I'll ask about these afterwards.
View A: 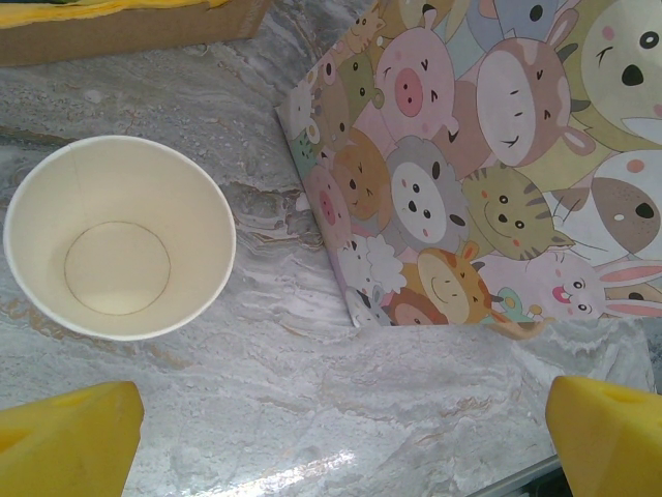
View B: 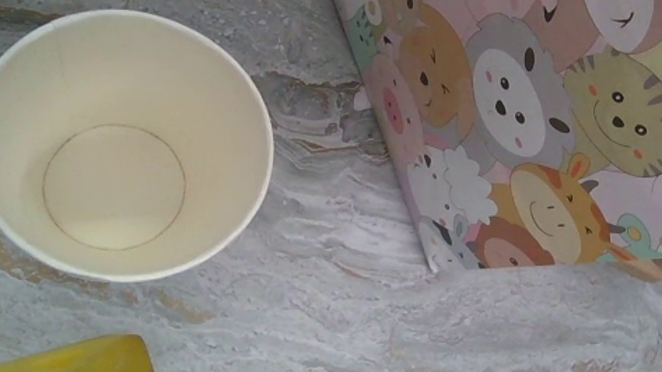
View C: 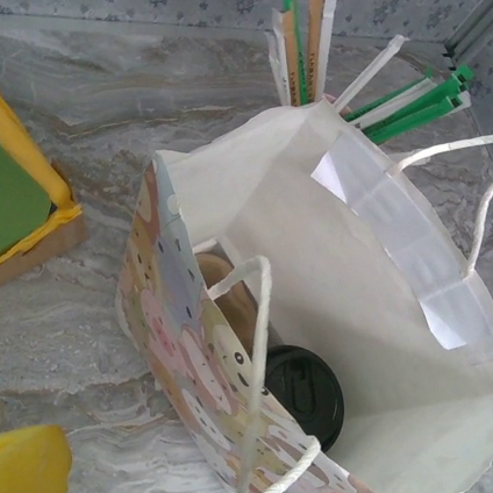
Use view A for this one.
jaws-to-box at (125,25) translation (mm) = 145 left, 91 up, 236 forward
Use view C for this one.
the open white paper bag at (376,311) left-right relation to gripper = right
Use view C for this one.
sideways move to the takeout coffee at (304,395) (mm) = 8 right
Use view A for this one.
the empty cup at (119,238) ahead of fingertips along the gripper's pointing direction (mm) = 169
